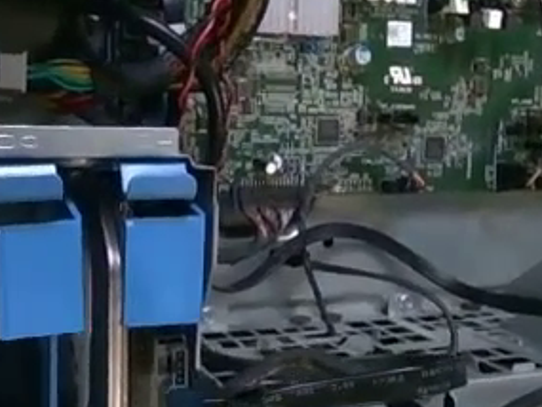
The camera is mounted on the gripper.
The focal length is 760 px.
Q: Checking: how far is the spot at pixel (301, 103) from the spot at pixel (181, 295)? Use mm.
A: Straight line: 177 mm.
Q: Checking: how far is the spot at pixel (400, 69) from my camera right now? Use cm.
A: Looks like 36.2 cm.
